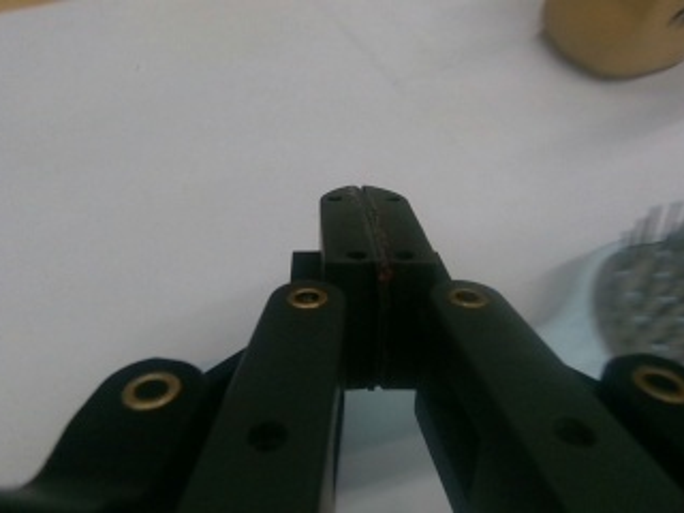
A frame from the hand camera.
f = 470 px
Prompt: Pixel <174, 43> vs pixel <631, 182>: is the first one farther from the camera? Format: JSON
Response: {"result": true}

Prompt: What depth would a depth sensor at the camera report for pixel <150, 298>, in centimeters? Format: JSON
Response: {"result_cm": 15.6}

Prompt: What is the depth value of pixel <520, 355>, in centimeters? Format: JSON
Response: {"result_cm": 6.5}

Prompt: Estimate how far from the lens pixel <13, 428> is. Use centimeters. Format: JSON
Response: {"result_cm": 13.1}

Prompt: Between pixel <439, 125> and pixel <172, 300>, which is further from where the shot was taken? Format: JSON
Response: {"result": "pixel <439, 125>"}

Prompt: In three-dimensional space, how far apart are pixel <439, 125> and pixel <150, 298>, in centimeters? Format: JSON
Response: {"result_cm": 14.2}

Prompt: Find the real distance, not the image one, between pixel <174, 43> and pixel <172, 300>. Use centimeters. Format: JSON
Response: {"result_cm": 15.7}

